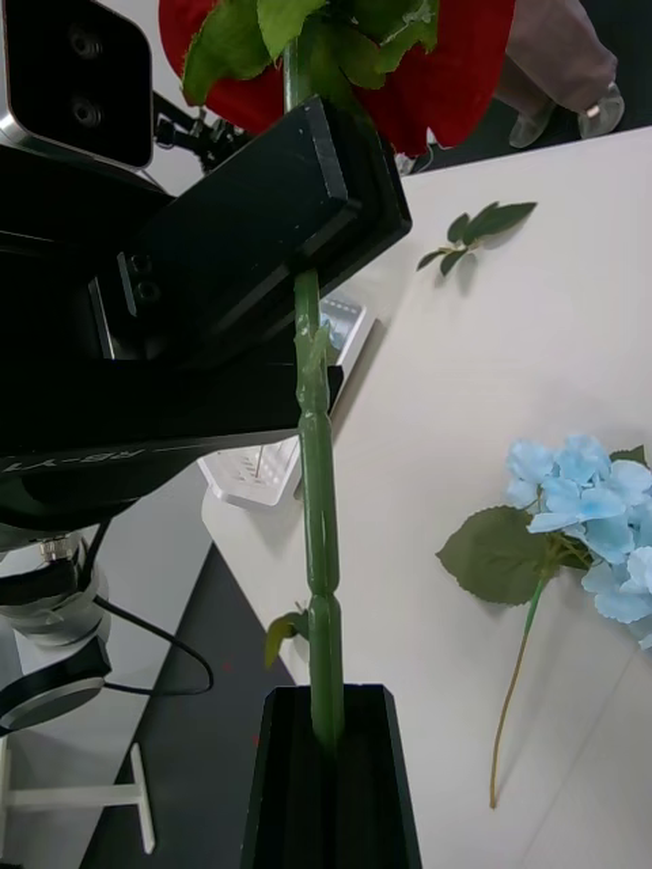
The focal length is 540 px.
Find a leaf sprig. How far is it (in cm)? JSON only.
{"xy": [477, 224], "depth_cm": 65.3}
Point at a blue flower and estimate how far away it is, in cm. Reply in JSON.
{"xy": [584, 515], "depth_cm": 35.7}
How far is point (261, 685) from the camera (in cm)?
210.9
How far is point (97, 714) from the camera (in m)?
2.881
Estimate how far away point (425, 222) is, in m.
0.761
